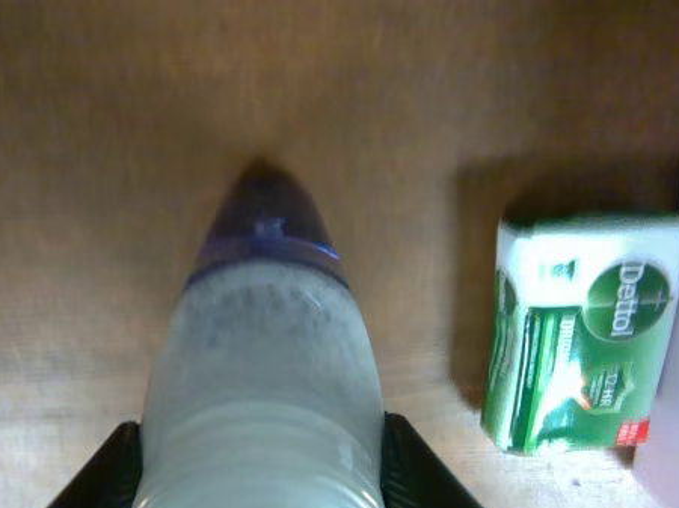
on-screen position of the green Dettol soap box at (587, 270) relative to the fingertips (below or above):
above
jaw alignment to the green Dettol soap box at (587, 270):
right: 4 in; up: 0 in
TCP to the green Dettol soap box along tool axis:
3 in
